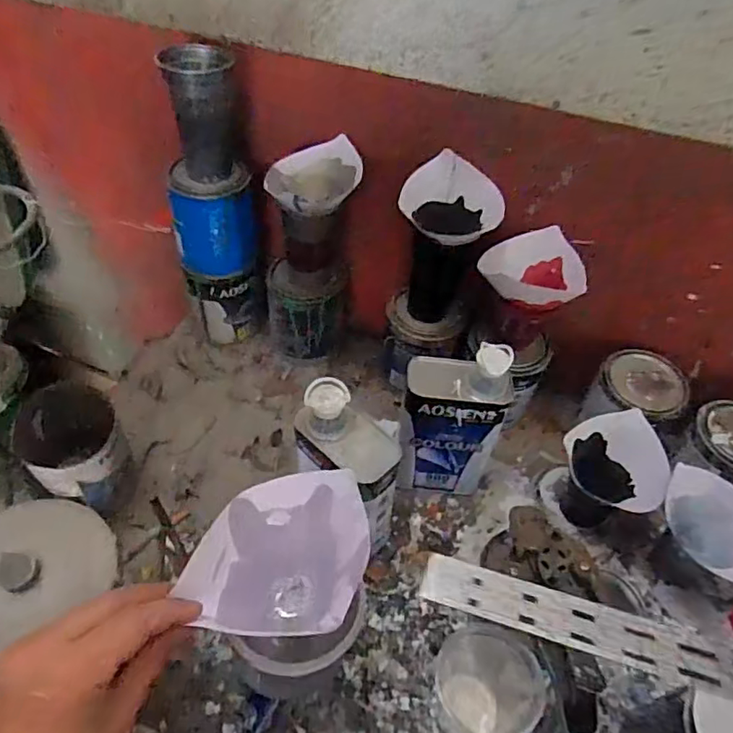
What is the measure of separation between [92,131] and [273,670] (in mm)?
901

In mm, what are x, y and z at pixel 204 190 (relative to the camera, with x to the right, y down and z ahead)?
(-204, -222, 713)

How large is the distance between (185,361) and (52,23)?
49.7cm

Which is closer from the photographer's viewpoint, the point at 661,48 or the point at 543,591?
the point at 543,591

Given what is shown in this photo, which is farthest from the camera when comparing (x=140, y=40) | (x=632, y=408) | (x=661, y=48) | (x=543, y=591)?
(x=140, y=40)

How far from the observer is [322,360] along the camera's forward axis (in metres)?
0.848

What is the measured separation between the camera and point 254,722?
1.753ft

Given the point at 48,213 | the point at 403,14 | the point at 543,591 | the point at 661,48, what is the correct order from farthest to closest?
the point at 48,213 → the point at 403,14 → the point at 661,48 → the point at 543,591

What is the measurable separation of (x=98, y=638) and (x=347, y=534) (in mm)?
165

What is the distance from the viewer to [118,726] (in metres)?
0.285

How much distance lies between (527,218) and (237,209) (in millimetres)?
371

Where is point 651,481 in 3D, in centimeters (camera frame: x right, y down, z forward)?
(32.0, 12.9, 63.4)

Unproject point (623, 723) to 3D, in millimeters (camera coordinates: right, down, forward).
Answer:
(252, 350, 556)

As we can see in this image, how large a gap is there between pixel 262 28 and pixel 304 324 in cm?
36.0

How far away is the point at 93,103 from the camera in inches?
35.02

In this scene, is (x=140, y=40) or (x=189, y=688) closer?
(x=189, y=688)

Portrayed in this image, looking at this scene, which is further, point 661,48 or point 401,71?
point 401,71

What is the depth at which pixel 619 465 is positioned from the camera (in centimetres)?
66.7

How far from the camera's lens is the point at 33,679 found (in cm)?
25.0

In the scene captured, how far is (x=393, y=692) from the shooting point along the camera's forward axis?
22.13 inches

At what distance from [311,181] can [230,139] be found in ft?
0.366

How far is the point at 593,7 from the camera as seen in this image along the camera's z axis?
521mm

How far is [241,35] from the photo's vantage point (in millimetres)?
648
